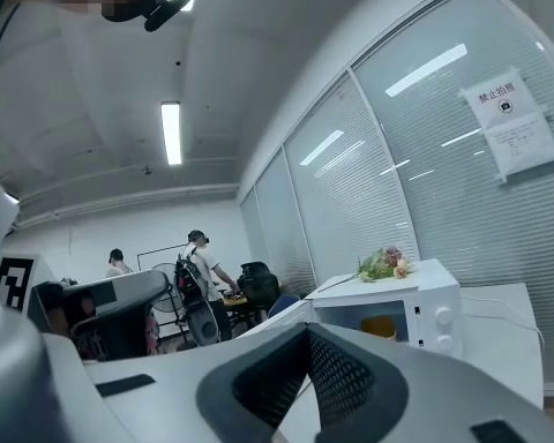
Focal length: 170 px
Input: How much farther than pixel (329, 228) is pixel (201, 107) from the camera?
Output: Approximately 1.30 m.
Input: In three-dimensional space, how far apart are pixel (224, 209) and pixel (203, 169)?
Output: That's roughly 1.15 m.
Input: Is pixel (197, 216) less than 7 m from the camera?
Output: Yes
Input: Say how far pixel (201, 107) is from pixel (197, 216).
Output: Just about 2.40 m.
